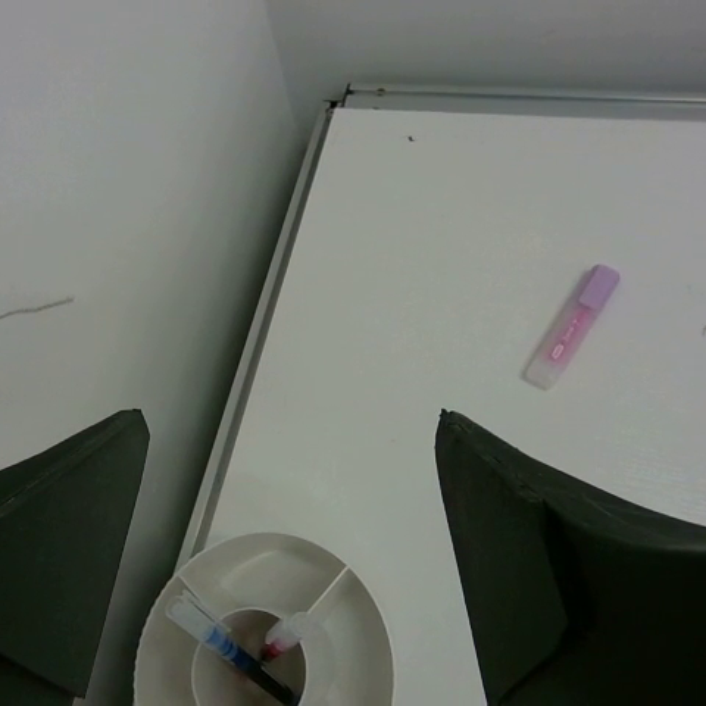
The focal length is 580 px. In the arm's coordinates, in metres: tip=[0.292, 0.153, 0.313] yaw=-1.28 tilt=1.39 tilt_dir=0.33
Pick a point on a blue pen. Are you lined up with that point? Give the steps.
Blue pen: at (183, 611)
Going straight down, the gripper lands at: (386, 584)
Gap right in the image ≈ -0.089 m
Gap up in the image ≈ -0.029 m
Image right, in the arm's axes = (cos(yaw), sin(yaw)) = (cos(-1.28), sin(-1.28)) = (0.287, -0.958)
Image up, in the arm's axes = (-sin(yaw), cos(yaw)) = (0.958, 0.287)
Move = gap right × image right + gap up × image up = -0.089 × (0.287, -0.958) + (-0.029) × (0.958, 0.287) = (-0.053, 0.077) m
New position = tip + move = (0.292, 0.153) + (-0.053, 0.077) = (0.239, 0.230) m
Length of the move = √((-0.053)² + 0.077²) = 0.093 m
Lined up (within 0.02 m)? 0.093 ≥ 0.02, so no
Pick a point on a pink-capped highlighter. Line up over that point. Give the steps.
Pink-capped highlighter: at (562, 341)
Going straight down, the gripper lands at: (386, 584)
Gap right in the image ≈ 0.152 m
Gap up in the image ≈ 0.172 m
Image right, in the arm's axes = (cos(yaw), sin(yaw)) = (cos(-1.28), sin(-1.28)) = (0.287, -0.958)
Image up, in the arm's axes = (-sin(yaw), cos(yaw)) = (0.958, 0.287)
Move = gap right × image right + gap up × image up = 0.152 × (0.287, -0.958) + 0.172 × (0.958, 0.287) = (0.208, -0.096) m
New position = tip + move = (0.292, 0.153) + (0.208, -0.096) = (0.500, 0.057) m
Length of the move = √(0.208² + (-0.096)²) = 0.229 m
Already lined up (within 0.02 m)? 0.229 ≥ 0.02, so no
